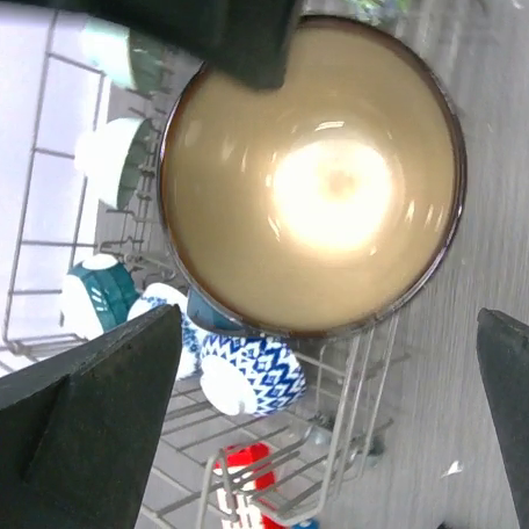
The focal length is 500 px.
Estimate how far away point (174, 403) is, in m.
0.664
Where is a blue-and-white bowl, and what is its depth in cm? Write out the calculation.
Pixel: (252, 381)
Edges: (203, 373), (304, 377)
Apparent size = sqrt((304 - 203)^2 + (377 - 373)^2) = 101 px
Physical size: about 9.6 cm
Distance = focal length * physical size / apparent size = 500 * 9.6 / 101 = 47.5 cm
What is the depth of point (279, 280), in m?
0.196
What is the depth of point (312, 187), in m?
0.218
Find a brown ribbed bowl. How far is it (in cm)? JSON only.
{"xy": [313, 168], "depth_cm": 21.8}
